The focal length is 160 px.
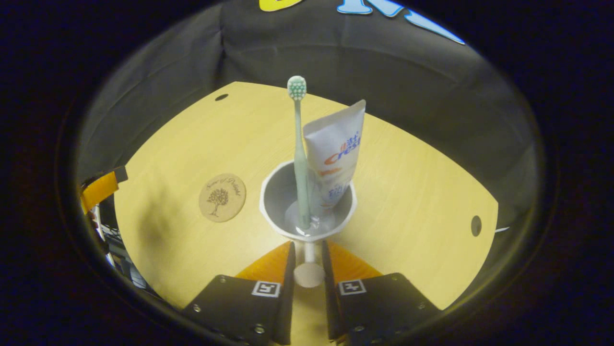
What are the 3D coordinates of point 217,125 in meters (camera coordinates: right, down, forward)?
(-0.234, -0.192, 0.354)

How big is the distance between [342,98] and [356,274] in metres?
0.528

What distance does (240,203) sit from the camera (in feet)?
0.713

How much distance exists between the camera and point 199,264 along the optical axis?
173mm

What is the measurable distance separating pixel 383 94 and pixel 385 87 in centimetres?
2.9

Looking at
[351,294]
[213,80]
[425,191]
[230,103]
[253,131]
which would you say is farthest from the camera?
[213,80]

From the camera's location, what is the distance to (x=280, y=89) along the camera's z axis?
420 mm

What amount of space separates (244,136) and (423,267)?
0.420 m

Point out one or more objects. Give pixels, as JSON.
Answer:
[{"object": "cup", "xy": [276, 197]}]

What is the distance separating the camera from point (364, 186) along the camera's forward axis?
0.228 meters

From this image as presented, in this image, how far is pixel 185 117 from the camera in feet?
1.465

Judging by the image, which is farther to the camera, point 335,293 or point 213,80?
point 213,80

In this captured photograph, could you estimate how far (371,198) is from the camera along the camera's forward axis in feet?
0.709

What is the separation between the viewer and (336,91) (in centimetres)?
41.7

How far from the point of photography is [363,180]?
9.17 inches

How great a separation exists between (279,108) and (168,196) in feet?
1.163

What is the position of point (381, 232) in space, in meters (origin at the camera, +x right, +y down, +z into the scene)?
(0.106, 0.069, 0.189)

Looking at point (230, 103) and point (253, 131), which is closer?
point (253, 131)
